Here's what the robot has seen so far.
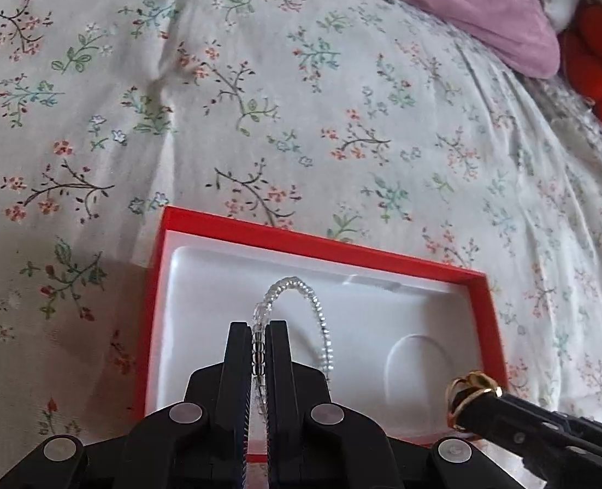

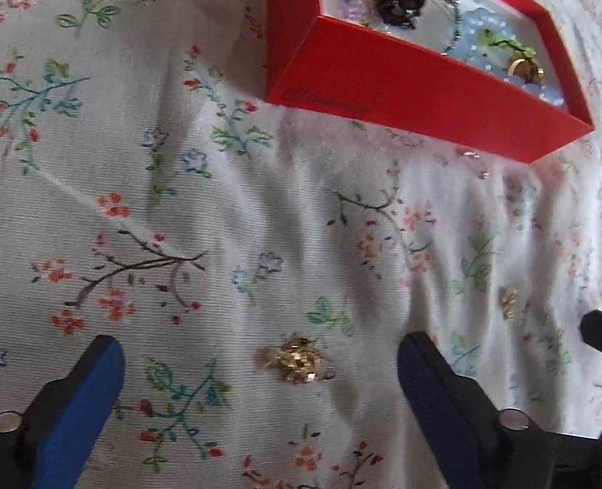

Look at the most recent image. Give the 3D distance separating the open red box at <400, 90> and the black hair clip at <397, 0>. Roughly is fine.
4 cm

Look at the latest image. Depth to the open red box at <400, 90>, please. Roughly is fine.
16 cm

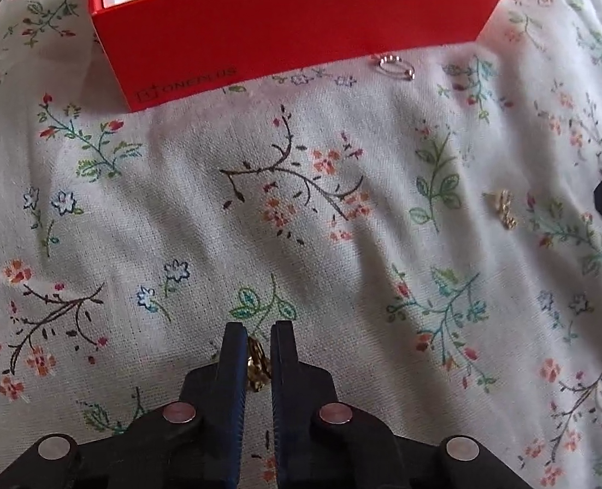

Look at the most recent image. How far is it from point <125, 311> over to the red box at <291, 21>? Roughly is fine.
12 cm

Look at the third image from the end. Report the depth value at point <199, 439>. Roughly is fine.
7 cm

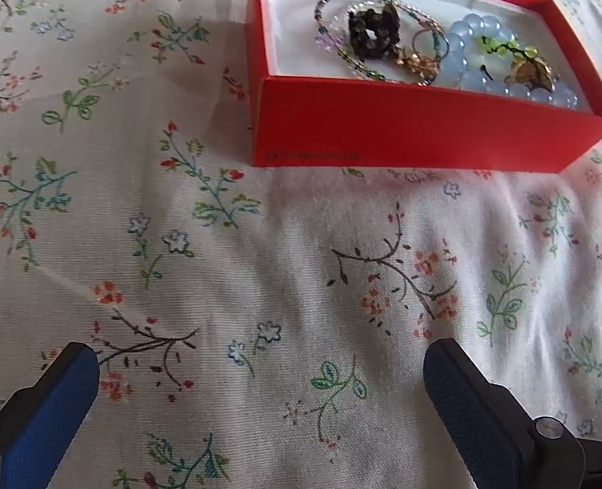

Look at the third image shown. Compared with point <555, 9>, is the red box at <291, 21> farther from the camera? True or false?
false

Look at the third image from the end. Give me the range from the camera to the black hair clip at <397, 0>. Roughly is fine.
15 cm

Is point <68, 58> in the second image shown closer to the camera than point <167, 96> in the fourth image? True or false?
true

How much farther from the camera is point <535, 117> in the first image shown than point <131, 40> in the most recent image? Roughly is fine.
26 cm

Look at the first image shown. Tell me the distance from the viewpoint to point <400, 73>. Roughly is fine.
34 cm

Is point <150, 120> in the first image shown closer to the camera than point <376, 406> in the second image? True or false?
false

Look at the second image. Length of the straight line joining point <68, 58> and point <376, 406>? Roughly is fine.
19 cm

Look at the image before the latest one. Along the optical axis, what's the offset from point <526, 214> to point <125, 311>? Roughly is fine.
-3 cm

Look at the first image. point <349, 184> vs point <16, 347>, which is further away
point <349, 184>

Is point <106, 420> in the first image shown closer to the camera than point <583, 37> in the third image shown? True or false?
true

